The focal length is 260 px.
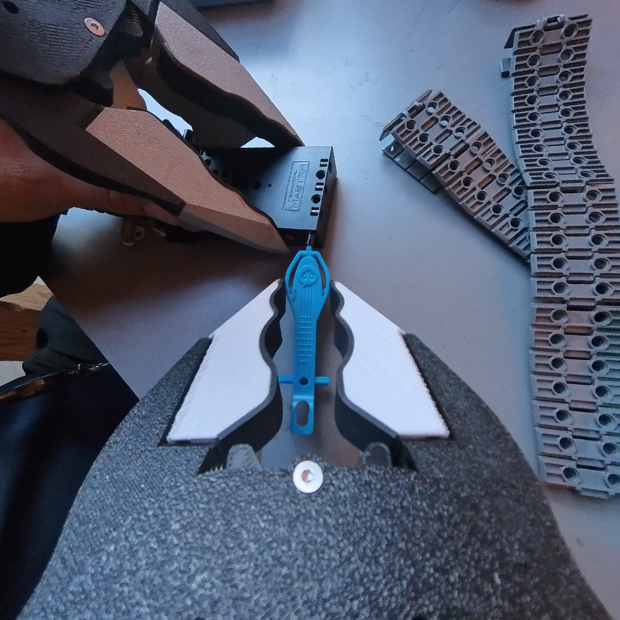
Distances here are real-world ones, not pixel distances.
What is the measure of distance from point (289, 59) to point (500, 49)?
15.4 cm

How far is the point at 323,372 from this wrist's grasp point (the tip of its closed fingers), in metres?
0.052

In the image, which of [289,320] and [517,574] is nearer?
[517,574]

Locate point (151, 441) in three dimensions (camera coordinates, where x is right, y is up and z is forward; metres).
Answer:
(-0.037, -0.031, 0.061)

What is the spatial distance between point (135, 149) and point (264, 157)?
3.16 inches

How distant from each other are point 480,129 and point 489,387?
14.6 centimetres

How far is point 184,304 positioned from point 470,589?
19.1 centimetres

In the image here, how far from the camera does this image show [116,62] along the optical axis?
11.8 centimetres

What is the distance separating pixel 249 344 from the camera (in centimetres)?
9.1

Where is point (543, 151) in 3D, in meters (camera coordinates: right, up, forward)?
(0.132, 0.090, 0.147)

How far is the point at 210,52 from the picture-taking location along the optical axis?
0.132 metres

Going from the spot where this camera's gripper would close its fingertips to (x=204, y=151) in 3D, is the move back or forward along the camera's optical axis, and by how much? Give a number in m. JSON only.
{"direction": "forward", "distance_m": 0.026}

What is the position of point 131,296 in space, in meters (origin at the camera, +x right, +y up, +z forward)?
(-0.135, 0.010, 0.197)

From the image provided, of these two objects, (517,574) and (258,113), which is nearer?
(517,574)

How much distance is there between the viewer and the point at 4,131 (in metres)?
0.114

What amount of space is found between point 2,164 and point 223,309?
12.0 centimetres

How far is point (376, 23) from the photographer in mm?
204

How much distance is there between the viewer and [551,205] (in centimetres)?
13.3

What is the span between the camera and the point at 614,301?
0.120 meters

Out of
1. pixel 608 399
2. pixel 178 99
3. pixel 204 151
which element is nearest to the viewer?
pixel 608 399

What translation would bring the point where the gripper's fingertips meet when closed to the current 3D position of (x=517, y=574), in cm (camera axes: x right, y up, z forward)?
(3.2, -5.5, -11.3)

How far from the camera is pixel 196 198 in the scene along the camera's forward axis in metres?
0.122

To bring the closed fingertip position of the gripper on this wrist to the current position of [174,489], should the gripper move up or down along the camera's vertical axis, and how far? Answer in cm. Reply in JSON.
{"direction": "down", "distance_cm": 4.8}

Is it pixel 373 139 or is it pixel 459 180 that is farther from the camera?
pixel 373 139

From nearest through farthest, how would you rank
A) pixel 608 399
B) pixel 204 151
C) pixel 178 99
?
pixel 608 399 < pixel 178 99 < pixel 204 151

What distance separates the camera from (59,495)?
16.2 cm
